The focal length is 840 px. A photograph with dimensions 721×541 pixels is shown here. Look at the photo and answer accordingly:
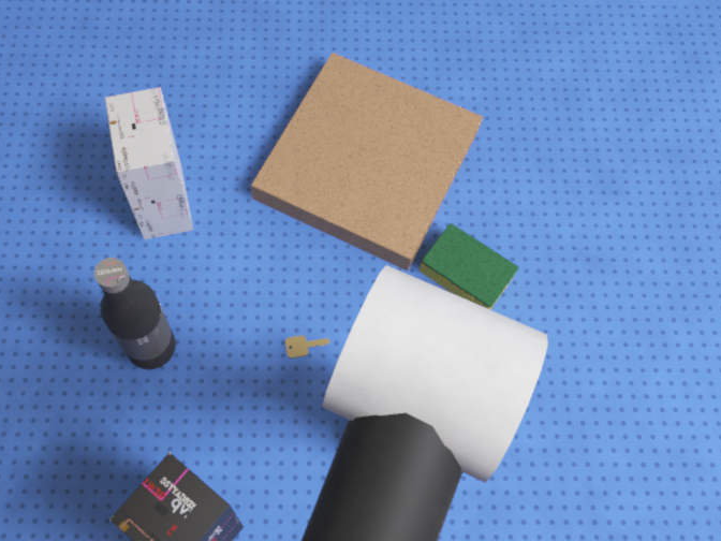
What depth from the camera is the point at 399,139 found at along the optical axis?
42.57 inches

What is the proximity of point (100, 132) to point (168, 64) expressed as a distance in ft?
0.453

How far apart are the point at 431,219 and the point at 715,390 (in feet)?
1.283

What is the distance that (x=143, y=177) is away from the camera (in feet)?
2.985

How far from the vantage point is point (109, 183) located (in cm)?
107.4

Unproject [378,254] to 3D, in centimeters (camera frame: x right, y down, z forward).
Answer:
(2.2, -1.9, 105.0)

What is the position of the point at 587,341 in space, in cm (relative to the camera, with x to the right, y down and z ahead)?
(27.4, 8.6, 103.3)

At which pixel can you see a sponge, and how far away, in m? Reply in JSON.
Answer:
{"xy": [468, 267], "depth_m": 1.025}

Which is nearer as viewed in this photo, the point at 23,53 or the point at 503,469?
the point at 503,469

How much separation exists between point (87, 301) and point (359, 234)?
343 mm

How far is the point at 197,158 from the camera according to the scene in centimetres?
109.6

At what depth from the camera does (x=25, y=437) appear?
3.096ft

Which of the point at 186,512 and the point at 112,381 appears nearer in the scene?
the point at 186,512

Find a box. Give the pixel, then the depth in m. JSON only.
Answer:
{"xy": [367, 160], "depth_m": 1.066}

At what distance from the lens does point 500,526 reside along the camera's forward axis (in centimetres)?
94.3

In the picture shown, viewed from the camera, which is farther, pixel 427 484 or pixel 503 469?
pixel 503 469

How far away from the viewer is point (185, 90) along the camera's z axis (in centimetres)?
113.5

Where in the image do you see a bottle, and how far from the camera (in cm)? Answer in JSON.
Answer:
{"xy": [134, 316], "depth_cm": 84.1}

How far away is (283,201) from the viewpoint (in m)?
1.039

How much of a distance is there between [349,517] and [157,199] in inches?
24.87
